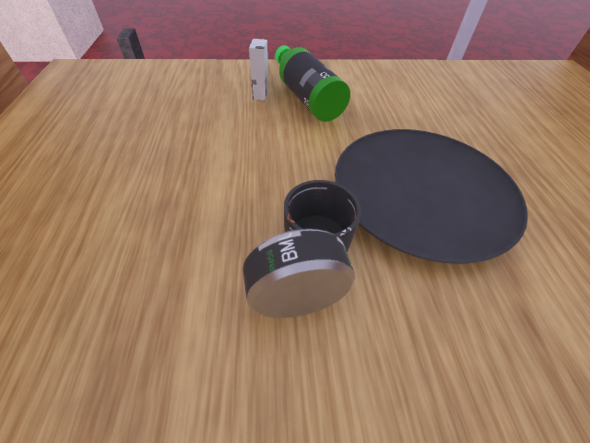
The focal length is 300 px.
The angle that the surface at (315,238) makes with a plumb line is 73°.
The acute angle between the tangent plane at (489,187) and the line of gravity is 76°.
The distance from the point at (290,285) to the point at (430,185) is 24.8 centimeters.
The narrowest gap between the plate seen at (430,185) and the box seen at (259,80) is 17.5 centimeters.
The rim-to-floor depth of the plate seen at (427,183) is 1.4 centimeters.
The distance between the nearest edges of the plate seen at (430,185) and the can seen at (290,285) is 5.9 centimeters.
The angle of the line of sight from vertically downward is 39°.
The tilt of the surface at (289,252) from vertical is 78°.
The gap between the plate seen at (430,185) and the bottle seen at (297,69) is 6.9 centimeters.
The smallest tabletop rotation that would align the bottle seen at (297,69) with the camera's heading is 29°.
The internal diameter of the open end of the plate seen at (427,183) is 21.1 centimeters.
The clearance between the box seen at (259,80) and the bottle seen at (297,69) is 1.9 centimeters.
